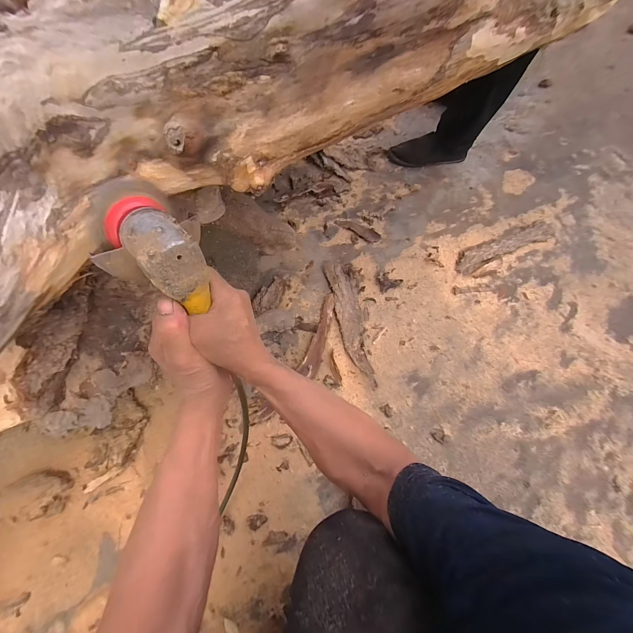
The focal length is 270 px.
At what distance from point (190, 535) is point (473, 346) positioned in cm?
74.8

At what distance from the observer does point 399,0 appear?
22.3 centimetres

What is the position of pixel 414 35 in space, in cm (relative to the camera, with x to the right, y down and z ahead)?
(8.3, -23.9, 23.3)

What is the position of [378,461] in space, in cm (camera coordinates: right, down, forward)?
(7.3, 17.0, 32.3)

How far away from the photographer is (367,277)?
2.739 ft

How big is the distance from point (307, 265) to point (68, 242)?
0.62 meters

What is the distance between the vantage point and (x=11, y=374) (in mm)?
383

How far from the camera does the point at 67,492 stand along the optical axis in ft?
2.11

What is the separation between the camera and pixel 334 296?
0.81m

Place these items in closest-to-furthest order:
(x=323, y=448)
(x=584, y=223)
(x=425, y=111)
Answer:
(x=323, y=448)
(x=584, y=223)
(x=425, y=111)

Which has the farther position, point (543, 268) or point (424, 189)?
point (424, 189)

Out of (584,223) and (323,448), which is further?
(584,223)

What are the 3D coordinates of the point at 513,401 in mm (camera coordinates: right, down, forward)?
(504, 217, 703)

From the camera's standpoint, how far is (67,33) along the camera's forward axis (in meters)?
0.29

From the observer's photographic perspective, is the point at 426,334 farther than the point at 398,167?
No

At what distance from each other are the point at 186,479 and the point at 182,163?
1.041ft

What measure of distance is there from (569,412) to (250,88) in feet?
3.06

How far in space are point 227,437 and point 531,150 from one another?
4.628 feet

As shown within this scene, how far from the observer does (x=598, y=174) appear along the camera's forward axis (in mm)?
964

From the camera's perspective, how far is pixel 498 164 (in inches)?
40.38

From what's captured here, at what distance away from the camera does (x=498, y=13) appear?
0.24 metres

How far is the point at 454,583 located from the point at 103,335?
1.843 ft

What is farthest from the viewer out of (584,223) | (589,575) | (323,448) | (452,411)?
(584,223)
